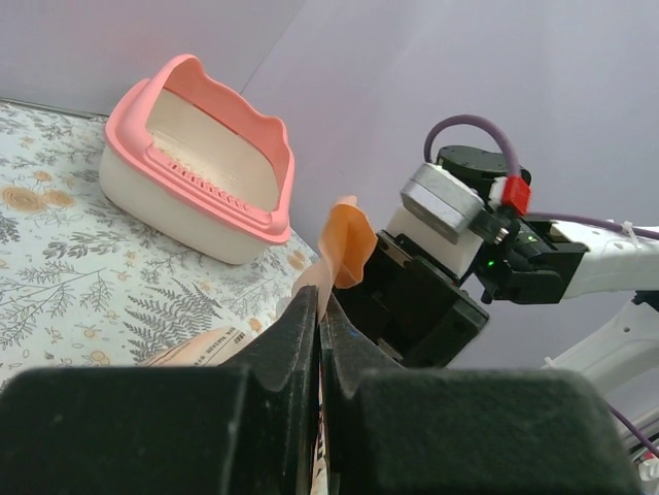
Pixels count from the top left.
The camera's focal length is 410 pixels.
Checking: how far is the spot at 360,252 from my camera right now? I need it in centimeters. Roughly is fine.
Around 16 cm
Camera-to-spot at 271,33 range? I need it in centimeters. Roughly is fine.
Around 85 cm
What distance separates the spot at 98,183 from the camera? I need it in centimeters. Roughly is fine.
Around 52 cm
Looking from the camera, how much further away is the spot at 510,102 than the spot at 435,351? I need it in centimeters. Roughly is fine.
Around 48 cm
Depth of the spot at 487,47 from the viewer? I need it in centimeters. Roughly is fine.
Around 73 cm
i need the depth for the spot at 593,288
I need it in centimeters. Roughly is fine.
Around 37 cm
